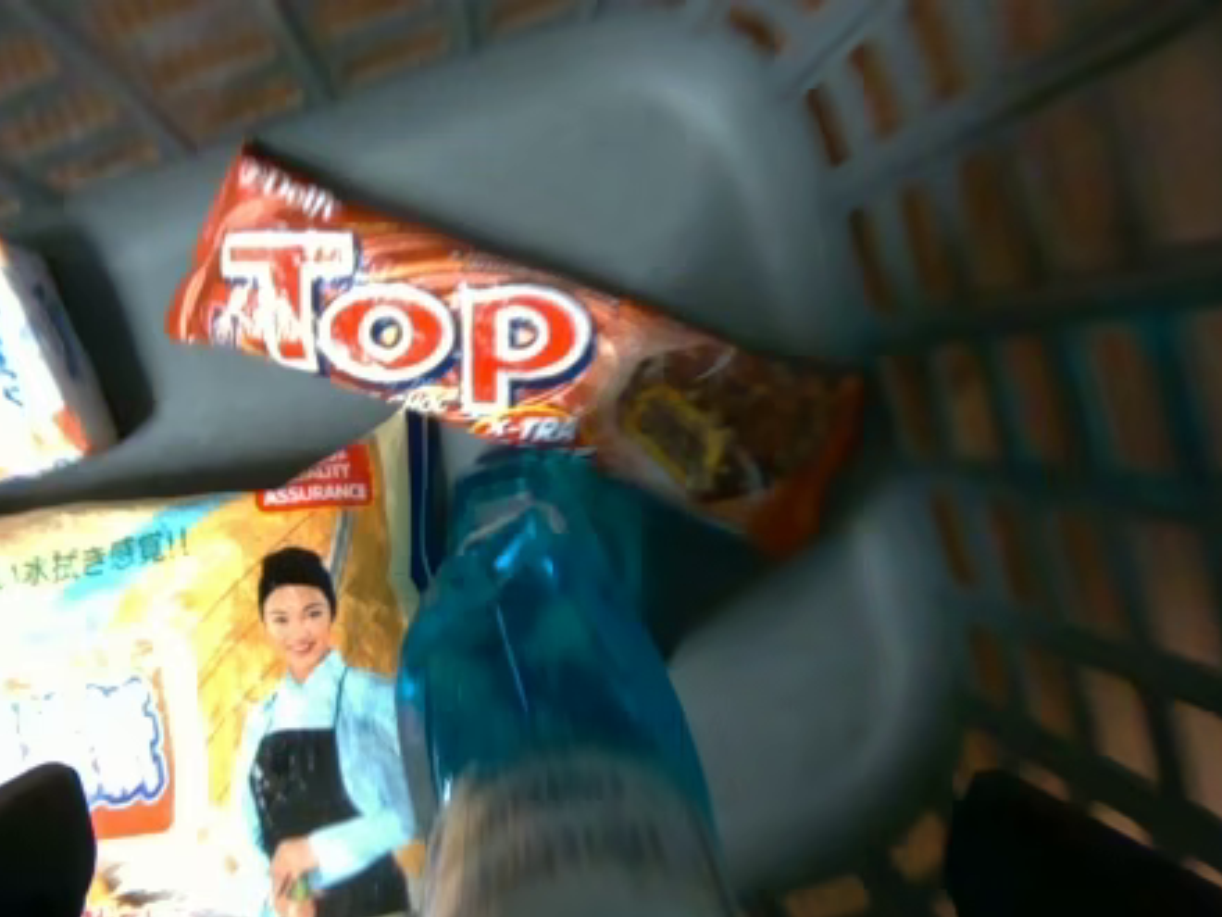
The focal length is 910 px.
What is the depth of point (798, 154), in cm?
22.2
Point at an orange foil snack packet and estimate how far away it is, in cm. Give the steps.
Pixel: (331, 287)
Edge pixels: (202, 237), (830, 475)
Apparent size = √((830 - 202)² + (475 - 237)²) = 672 px
Actual size ≈ 17.0 cm
Depth = focal length × actual size / apparent size = 910 × 17.0 / 672 = 23.0 cm
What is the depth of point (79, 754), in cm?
19.7
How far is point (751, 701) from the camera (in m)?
0.25
